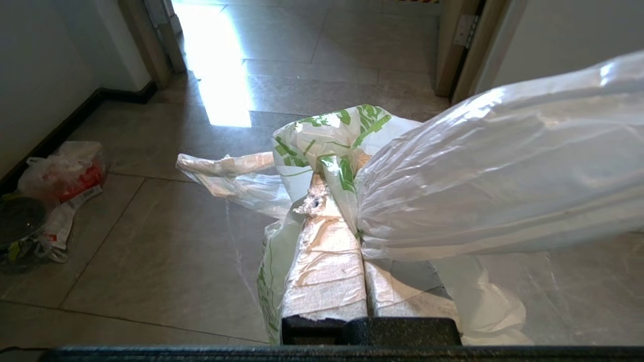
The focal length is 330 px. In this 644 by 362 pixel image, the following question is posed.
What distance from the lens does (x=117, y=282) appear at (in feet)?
2.546

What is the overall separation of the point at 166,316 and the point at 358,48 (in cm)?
137.3

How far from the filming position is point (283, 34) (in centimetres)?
165.8

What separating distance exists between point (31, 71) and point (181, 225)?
2.229ft

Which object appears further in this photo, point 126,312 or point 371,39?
point 371,39

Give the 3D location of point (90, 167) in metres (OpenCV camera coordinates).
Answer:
(-0.661, -0.044, 0.925)

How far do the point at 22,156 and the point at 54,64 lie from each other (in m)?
0.313

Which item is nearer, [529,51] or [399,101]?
[529,51]

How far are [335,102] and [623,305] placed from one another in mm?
1015

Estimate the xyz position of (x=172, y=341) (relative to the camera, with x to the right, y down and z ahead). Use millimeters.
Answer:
(-318, 335, 687)

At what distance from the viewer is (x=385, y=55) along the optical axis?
1523mm

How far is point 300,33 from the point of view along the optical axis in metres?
1.669

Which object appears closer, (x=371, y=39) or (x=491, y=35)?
(x=491, y=35)

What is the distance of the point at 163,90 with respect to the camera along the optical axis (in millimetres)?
1315

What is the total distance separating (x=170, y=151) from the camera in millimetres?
1076

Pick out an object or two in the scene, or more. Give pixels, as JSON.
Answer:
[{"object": "trash bag", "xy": [483, 166]}]

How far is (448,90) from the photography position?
4.109ft

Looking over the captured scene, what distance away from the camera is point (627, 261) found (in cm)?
81.6
